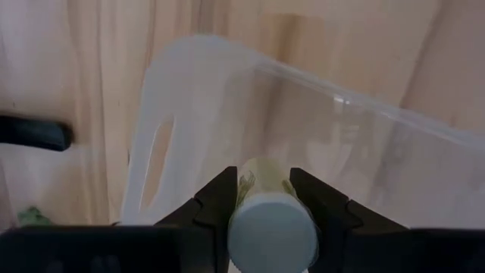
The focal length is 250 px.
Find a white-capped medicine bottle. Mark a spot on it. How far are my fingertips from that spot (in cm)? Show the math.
Where the fingertips would meet: at (267, 181), depth ≈ 11.0 cm
White-capped medicine bottle: at (270, 224), depth ≈ 6.8 cm
Ahead = object depth − fingertip depth = 6.8 − 11.0 = -4.2 cm
Right of the fingertips ≈ -0.3 cm
Down from the fingertips ≈ 0.5 cm
Straight-line distance = √(ahead² + right² + down²) = √((-4.2)² + (-0.3)² + 0.5²) = 4.2 cm
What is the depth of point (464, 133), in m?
0.15
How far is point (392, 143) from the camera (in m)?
0.16
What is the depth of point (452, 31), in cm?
13.3
